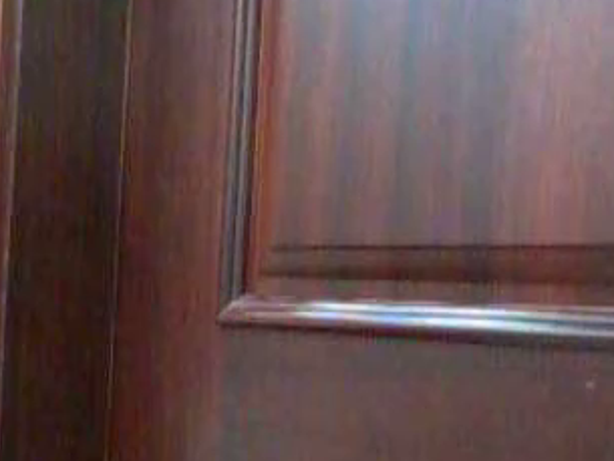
farther target (the dark wooden door at [538, 131], point [353, 250]) - point [353, 250]
point [586, 333] distance from lens - 14.7 in
distance camera to point [188, 85] - 22.5 in
point [437, 236] camera depth - 17.1 in
closer: point [49, 371] or point [486, 31] - point [486, 31]
range to point [83, 43] - 22.6 in
est. distance the dark wooden door at [538, 131] to point [49, 371] - 15.5 in
